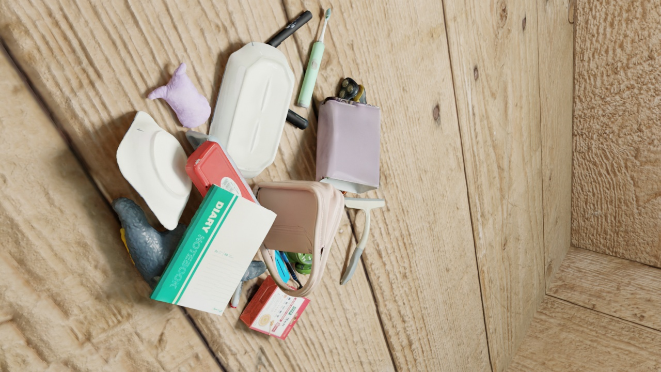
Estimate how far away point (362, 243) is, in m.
1.241
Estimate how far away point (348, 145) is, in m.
1.028
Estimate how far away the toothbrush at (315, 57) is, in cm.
103.4
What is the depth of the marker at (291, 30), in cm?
96.9
